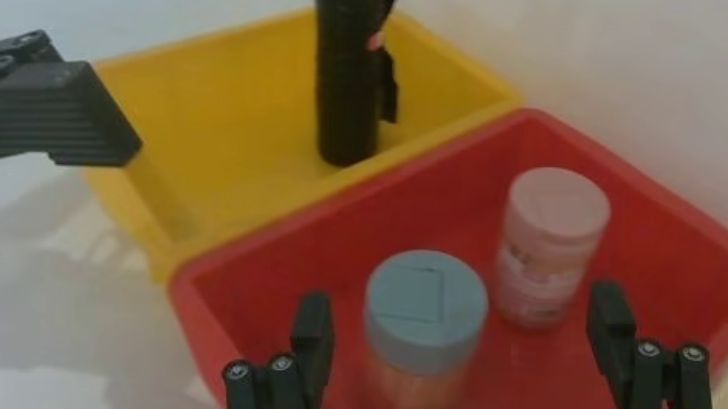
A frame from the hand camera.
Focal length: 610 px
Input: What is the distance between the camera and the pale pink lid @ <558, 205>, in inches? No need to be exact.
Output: I'd estimate 12 in.
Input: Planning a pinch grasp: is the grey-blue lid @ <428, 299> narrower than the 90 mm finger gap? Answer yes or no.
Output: Yes.
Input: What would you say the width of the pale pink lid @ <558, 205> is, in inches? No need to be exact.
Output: Close to 2 in.
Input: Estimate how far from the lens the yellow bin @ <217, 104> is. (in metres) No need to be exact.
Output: Its depth is about 0.42 m.
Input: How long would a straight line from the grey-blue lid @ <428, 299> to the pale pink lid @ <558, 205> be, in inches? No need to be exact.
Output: Somewhere around 3 in.
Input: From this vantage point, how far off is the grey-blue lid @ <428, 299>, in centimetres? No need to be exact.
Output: Depth: 24 cm.
